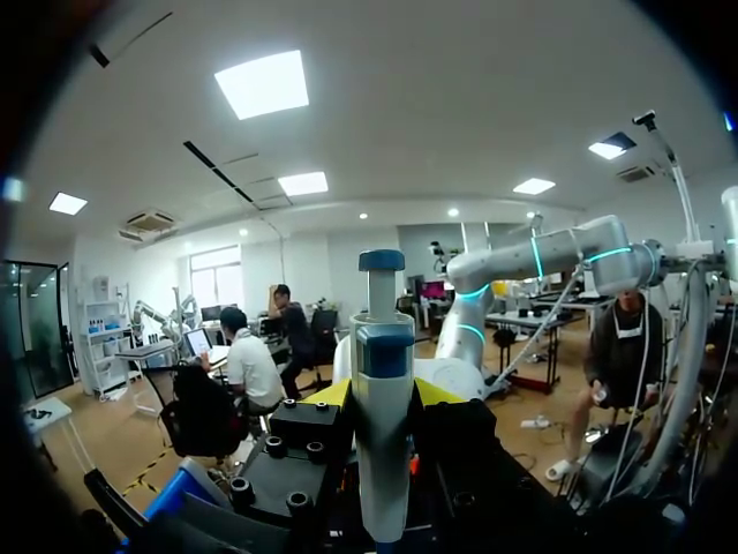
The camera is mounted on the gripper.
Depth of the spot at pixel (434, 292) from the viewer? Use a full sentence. The z-distance from the camera to the spot at pixel (434, 292) is 5.45 m.
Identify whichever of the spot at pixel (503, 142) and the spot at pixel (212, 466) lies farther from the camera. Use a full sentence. Seen from the camera, of the spot at pixel (503, 142) and the spot at pixel (212, 466) the further one is the spot at pixel (503, 142).
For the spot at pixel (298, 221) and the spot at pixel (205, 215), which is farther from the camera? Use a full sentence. Of the two, the spot at pixel (298, 221) and the spot at pixel (205, 215), the farther is the spot at pixel (298, 221).
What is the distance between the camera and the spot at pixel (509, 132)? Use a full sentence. Measured from the camera, the spot at pixel (509, 132) is 1.91 m away.
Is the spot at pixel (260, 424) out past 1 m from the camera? yes
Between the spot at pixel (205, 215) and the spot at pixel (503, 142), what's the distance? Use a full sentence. In the real scene, the spot at pixel (205, 215) and the spot at pixel (503, 142) are separated by 4.32 m, point to point.
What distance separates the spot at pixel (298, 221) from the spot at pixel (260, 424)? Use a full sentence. The straight-line distance between the spot at pixel (298, 221) and the spot at pixel (260, 424) is 3.43 m.
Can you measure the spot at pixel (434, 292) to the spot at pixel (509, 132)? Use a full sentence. In the real scene, the spot at pixel (434, 292) and the spot at pixel (509, 132) are separated by 3.93 m, point to point.
